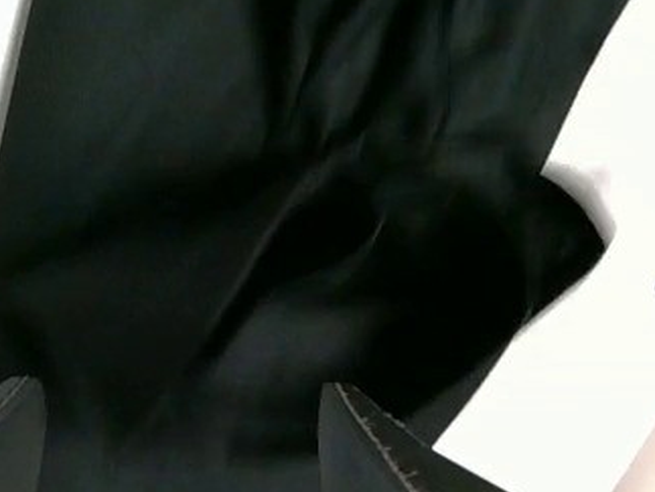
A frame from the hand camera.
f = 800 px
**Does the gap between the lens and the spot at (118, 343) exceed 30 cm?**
No.

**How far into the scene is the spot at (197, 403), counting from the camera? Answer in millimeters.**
261 mm or so.

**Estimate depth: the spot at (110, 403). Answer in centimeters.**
Somewhere near 22.6 cm.

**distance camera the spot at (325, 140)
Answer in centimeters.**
I'd say 24.5 cm.

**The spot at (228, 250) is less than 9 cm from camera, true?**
No.

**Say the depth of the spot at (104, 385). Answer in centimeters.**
Looks like 22.0 cm.

